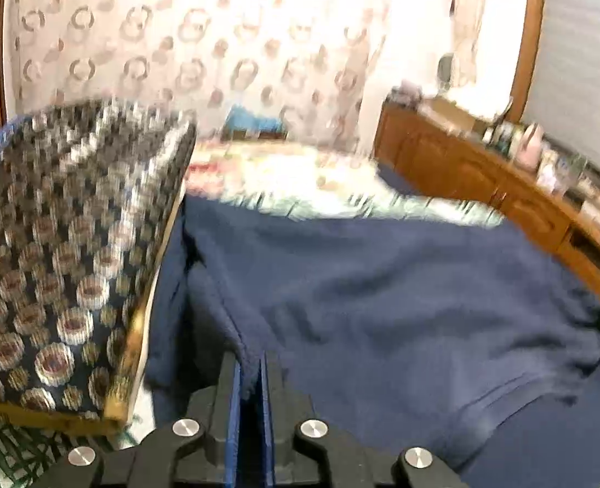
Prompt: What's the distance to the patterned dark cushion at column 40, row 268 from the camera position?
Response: 130 mm

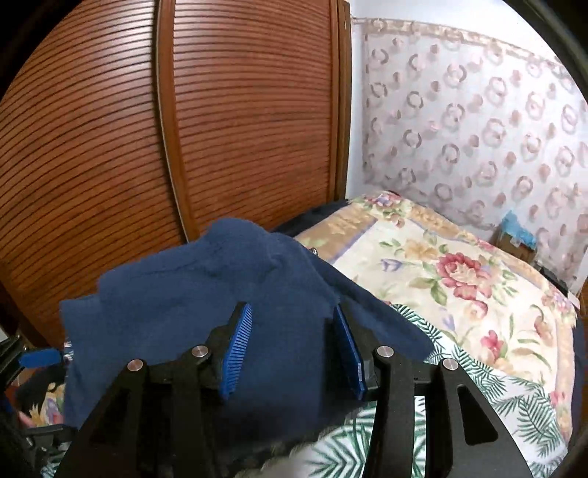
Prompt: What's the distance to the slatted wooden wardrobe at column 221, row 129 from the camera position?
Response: 638 mm

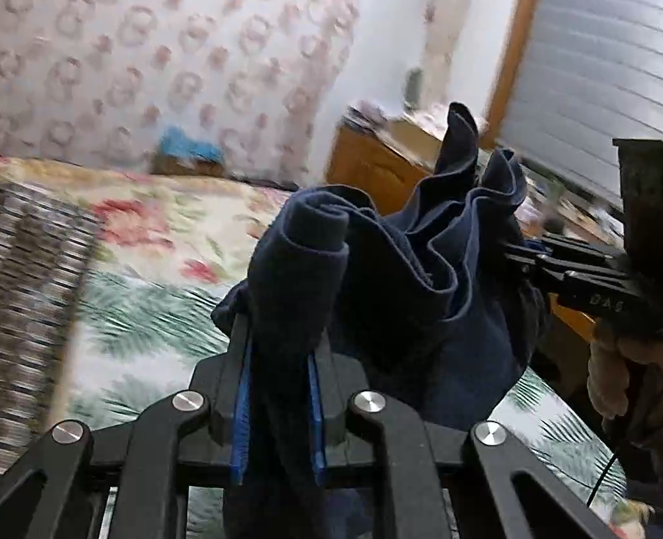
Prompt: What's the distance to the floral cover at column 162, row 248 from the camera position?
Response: 918 mm

